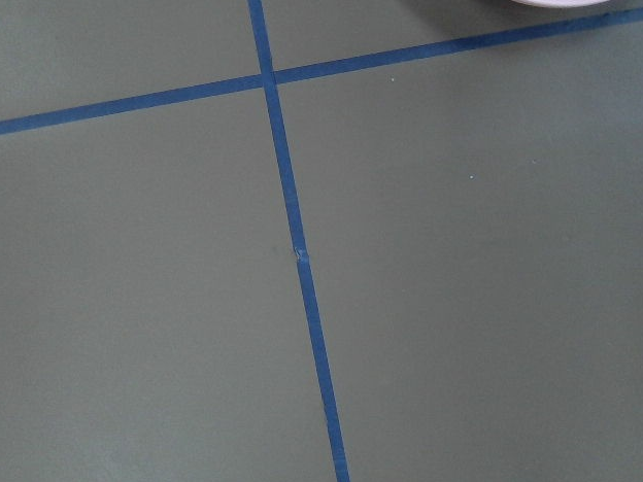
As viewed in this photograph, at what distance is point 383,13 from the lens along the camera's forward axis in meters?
0.362

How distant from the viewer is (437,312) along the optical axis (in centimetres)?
37.6

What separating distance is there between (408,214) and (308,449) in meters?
0.201

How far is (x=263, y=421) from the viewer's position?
14.84 inches

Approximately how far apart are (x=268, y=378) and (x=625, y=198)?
12.35 inches

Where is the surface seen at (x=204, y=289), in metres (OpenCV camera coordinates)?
(-0.090, 0.038, 0.370)

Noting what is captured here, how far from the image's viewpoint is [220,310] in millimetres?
371

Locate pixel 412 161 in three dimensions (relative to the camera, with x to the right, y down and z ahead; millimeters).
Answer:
(70, -61, 369)

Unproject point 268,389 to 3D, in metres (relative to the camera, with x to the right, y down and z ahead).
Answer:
(-0.042, 0.117, 0.376)

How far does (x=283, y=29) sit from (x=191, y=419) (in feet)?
1.014

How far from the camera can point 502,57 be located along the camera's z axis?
366 millimetres

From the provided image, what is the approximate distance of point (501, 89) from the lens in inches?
14.48

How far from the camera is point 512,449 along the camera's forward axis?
15.12 inches

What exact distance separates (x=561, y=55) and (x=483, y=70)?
0.200ft

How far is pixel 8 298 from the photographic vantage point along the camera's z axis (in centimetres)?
36.6

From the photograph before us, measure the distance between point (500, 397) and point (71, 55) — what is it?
423 millimetres

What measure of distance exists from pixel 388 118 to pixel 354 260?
11.1 centimetres

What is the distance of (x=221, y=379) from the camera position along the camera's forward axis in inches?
14.73
